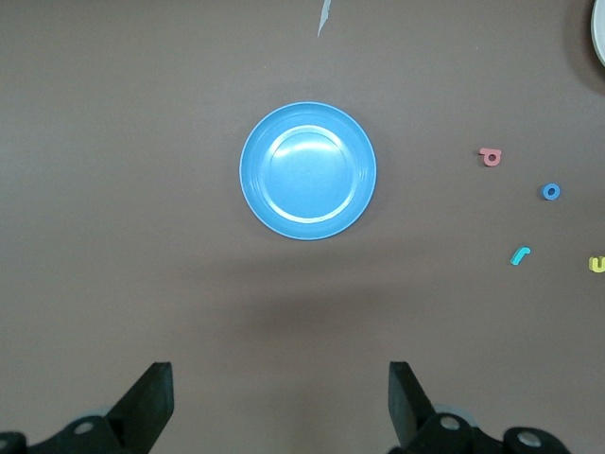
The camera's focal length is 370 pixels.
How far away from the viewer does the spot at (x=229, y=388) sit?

Somewhere near 0.604 meters.

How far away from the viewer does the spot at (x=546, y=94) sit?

Somewhere near 0.534 meters.

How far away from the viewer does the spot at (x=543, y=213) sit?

Somewhere near 0.560 meters.

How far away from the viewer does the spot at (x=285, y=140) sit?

Somewhere near 0.539 meters.

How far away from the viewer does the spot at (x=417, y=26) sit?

Somewhere near 0.520 meters.

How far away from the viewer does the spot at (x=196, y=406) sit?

Somewhere near 0.610 meters.

